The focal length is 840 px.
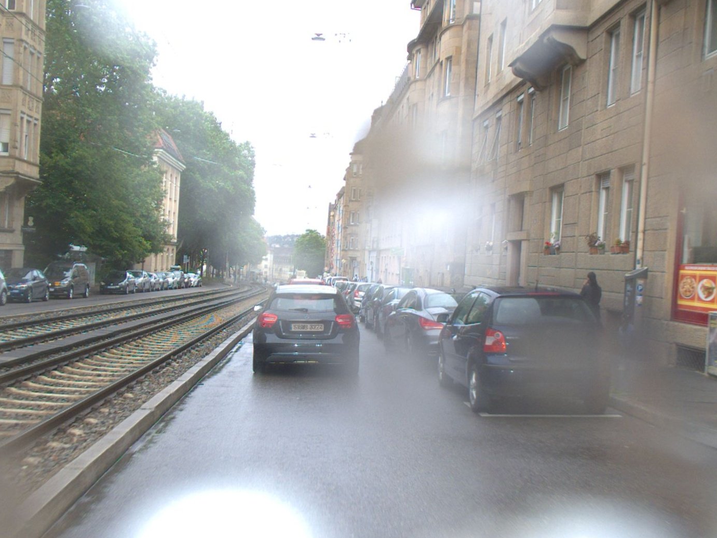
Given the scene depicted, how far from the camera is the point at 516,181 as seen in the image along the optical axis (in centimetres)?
2774

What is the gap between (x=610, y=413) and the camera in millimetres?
10042

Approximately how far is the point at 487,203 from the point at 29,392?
23824 millimetres

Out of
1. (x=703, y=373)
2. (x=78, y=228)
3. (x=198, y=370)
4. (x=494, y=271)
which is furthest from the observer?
(x=78, y=228)

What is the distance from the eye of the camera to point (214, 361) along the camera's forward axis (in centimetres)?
1408

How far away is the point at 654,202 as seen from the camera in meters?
16.7

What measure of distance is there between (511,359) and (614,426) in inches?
51.6

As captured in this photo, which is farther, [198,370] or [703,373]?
[703,373]

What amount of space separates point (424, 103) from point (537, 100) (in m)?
26.4

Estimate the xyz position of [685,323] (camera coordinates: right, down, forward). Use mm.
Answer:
(5802, 924, 15094)

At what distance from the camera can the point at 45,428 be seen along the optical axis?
7760mm

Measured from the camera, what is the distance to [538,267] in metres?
24.6

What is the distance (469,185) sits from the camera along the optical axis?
34826 mm

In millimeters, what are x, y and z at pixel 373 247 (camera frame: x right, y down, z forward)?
(1337, -1864, 77696)

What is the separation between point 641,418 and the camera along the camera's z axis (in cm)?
971

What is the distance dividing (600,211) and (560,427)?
12.0m

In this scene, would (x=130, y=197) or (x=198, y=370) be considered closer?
(x=198, y=370)

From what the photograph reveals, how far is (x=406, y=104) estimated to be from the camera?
62.1 metres

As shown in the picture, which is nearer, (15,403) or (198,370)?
(15,403)

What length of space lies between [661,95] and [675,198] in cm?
216

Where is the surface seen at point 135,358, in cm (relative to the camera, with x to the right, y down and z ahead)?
(-424, 161, 1579)

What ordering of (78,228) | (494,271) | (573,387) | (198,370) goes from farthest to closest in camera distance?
(78,228), (494,271), (198,370), (573,387)

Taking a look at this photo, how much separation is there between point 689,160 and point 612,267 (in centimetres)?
372
